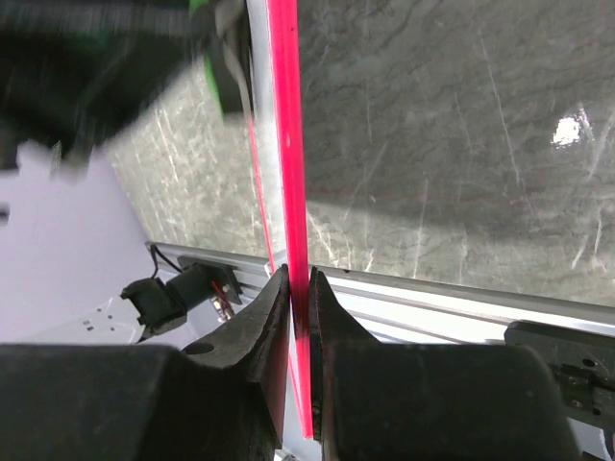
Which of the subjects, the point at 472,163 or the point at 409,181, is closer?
the point at 472,163

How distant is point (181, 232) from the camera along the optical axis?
2.213 feet

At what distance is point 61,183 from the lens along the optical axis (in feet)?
2.489

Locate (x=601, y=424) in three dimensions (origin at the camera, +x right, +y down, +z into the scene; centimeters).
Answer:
(19.0, 13.0, 24.8)

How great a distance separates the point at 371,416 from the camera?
0.030 metres

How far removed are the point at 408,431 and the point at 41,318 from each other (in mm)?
927

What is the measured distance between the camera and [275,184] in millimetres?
391

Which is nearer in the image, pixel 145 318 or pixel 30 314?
pixel 145 318

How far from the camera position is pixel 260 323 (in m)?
0.089

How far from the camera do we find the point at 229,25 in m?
0.157

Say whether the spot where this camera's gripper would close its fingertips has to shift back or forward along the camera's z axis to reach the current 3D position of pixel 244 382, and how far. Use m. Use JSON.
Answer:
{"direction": "back", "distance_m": 0.104}

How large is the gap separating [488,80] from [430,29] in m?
0.045

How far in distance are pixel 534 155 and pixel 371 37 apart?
12.4 cm

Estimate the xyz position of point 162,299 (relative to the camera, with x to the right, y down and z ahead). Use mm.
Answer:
(-233, 108, 577)

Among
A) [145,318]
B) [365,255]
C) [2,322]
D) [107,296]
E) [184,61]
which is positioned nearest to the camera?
[184,61]

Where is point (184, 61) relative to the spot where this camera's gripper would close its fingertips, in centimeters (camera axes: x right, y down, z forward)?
(-5.3, -9.3, 1.8)

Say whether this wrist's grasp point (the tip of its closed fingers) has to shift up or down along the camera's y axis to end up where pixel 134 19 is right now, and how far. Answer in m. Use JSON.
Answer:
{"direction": "up", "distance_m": 0.103}

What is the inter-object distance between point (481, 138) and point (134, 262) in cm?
82.4

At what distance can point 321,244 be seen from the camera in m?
0.387

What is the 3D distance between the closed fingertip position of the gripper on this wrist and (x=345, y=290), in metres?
0.252

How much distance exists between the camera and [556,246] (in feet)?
0.727

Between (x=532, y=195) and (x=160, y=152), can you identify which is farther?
(x=160, y=152)

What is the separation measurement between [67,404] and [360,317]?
38.1cm

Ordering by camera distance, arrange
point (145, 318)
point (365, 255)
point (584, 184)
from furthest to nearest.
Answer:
point (145, 318) → point (365, 255) → point (584, 184)

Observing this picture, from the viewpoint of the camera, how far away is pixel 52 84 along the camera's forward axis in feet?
0.538

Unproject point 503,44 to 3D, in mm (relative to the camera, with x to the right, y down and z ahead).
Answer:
(97, -95, 193)

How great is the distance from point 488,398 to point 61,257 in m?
0.911
